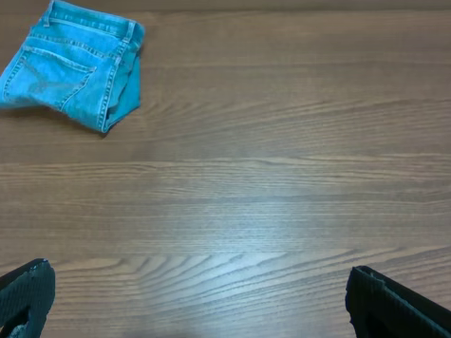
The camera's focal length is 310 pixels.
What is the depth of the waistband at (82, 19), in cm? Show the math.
Physical span ≈ 18.1 cm
Edge pixels: (46, 11), (143, 33)
Span in pixels = √((143 − 46)² + (33 − 11)²) = 99 px
Depth = focal length × physical span ÷ span in pixels = 310 × 18.1 ÷ 99 = 56.7 cm
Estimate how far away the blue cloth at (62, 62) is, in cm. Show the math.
Physical span ≈ 22.1 cm
Edge pixels: (17, 53), (140, 78)
Span in pixels = √((140 − 17)² + (78 − 53)²) = 126 px
Depth = focal length × physical span ÷ span in pixels = 310 × 22.1 ÷ 126 = 54.4 cm
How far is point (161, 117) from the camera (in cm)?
57.0
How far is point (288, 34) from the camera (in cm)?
66.9
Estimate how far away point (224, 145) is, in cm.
54.8
